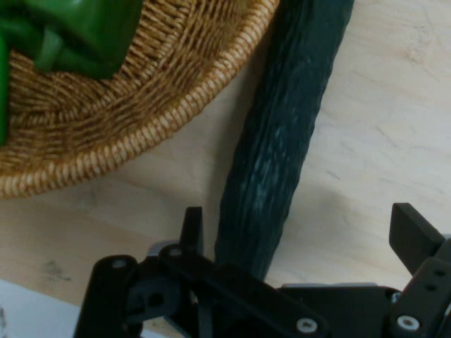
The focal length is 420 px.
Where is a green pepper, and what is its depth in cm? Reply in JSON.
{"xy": [82, 36], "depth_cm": 18.5}
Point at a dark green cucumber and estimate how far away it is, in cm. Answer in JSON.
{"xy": [311, 26], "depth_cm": 20.8}
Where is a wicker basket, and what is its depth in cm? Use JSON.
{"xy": [77, 126], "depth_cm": 22.2}
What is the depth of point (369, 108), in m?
0.241
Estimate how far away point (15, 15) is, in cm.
19.7
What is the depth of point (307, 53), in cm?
20.7
